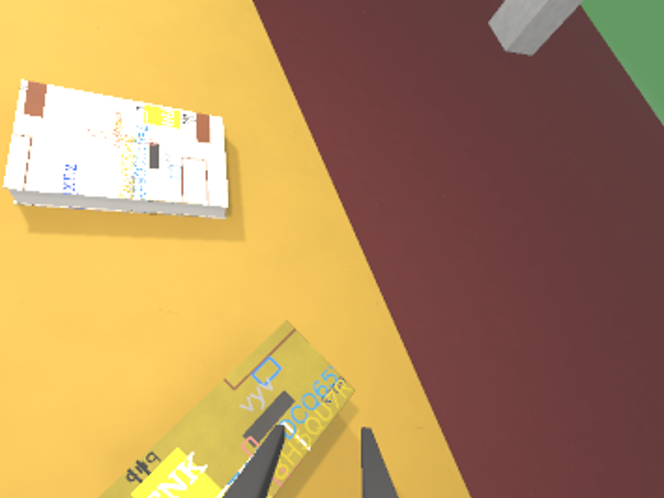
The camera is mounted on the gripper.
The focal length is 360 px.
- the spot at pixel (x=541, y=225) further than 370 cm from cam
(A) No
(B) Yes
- A
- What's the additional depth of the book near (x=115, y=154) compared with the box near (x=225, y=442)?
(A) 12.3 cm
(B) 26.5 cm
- A
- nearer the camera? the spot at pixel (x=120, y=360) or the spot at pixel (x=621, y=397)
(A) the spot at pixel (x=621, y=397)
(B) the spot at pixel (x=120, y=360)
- B
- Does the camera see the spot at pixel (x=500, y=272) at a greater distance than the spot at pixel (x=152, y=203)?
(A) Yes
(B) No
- A
